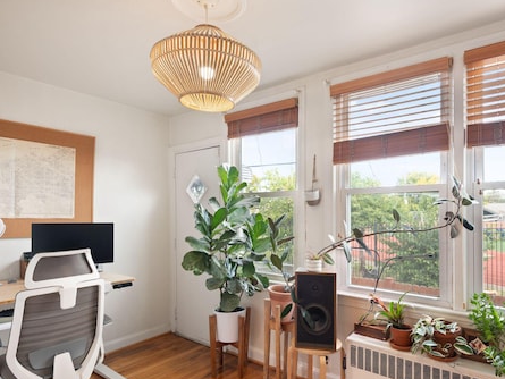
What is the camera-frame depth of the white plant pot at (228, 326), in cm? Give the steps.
Opposite edges: (230, 312), (230, 344)
True size parallel to the image plane ≈ 27.7 cm
Size in pixels = 344 − 312 = 32 px
Focal length ≈ 310 px
Depth = focal length × true size ÷ size in pixels = 310 × 27.7 ÷ 32 = 268.3 cm
